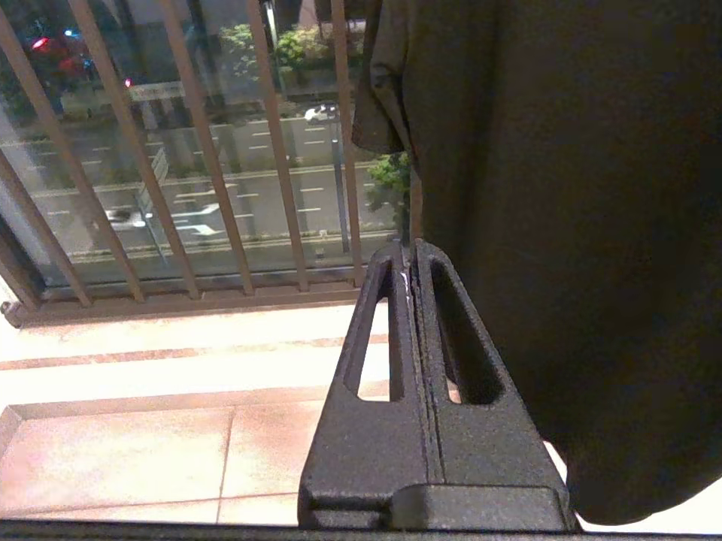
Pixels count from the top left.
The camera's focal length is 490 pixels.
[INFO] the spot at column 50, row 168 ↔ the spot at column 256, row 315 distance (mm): 499
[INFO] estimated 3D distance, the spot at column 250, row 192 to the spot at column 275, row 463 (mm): 643
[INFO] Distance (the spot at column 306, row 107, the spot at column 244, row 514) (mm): 869
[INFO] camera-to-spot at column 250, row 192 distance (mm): 977
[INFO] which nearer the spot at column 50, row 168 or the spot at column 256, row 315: spot at column 50, row 168
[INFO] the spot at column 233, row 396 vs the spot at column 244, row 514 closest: spot at column 244, row 514
